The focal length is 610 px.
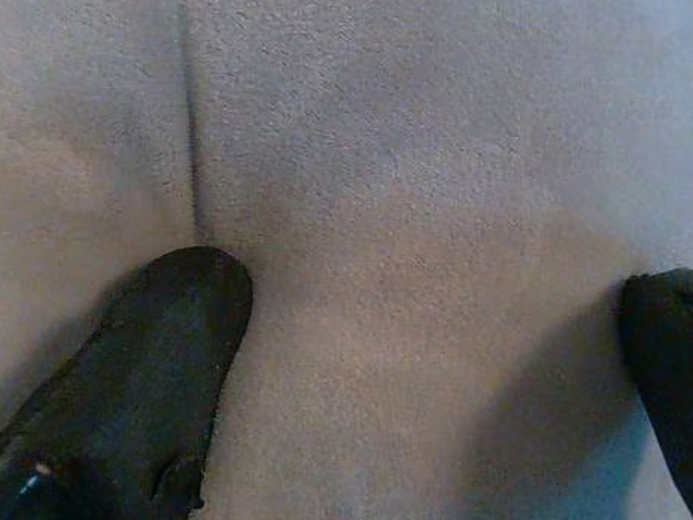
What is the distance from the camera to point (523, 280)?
0.10 metres

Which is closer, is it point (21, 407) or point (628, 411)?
point (21, 407)

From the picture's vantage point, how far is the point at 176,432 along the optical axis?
2.91 inches

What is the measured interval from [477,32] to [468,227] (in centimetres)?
3.2

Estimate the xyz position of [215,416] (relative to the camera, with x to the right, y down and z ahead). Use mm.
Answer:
(-18, 22, 88)

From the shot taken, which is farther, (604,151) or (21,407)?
(604,151)

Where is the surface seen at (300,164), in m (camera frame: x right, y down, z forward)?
(-0.007, -0.014, 0.093)

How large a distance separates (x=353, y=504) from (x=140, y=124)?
0.203ft

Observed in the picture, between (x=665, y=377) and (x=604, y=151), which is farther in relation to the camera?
(x=604, y=151)

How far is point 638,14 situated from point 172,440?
117 millimetres

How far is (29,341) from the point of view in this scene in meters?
0.08

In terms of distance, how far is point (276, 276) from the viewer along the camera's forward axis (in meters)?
0.10

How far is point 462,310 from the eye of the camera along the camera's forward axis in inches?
3.79

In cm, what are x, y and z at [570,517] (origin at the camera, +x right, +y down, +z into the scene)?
(3.6, 4.1, 9.7)

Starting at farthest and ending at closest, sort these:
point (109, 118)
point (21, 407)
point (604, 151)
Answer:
point (604, 151), point (109, 118), point (21, 407)

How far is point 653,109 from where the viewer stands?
4.74 inches

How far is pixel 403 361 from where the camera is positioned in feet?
0.31

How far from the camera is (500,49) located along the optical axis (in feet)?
0.33

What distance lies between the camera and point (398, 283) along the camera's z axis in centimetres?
9.5

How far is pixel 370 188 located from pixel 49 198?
0.04 metres

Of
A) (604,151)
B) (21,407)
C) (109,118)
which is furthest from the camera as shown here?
(604,151)

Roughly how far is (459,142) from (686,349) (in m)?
0.04
